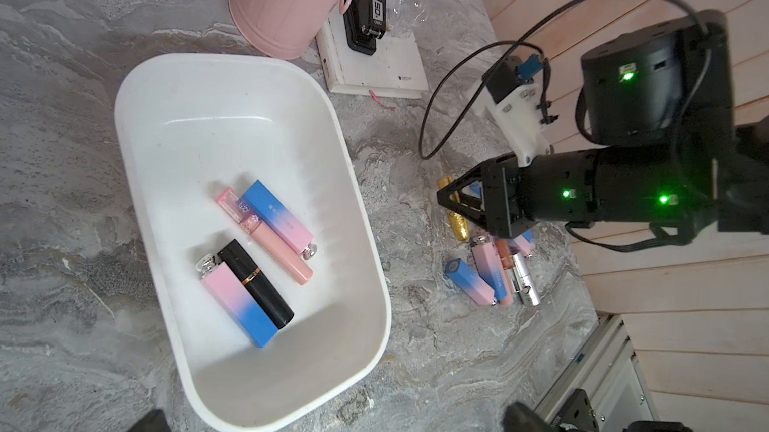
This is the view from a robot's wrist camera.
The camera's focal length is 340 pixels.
Is the pointing axis of your fingers within 2 inches of the peach gloss tube @ (263, 234)? No.
Depth estimate for the peach gloss tube @ (263, 234), please. (in inches) Roughly is fine. Spell it out. Eleven inches.
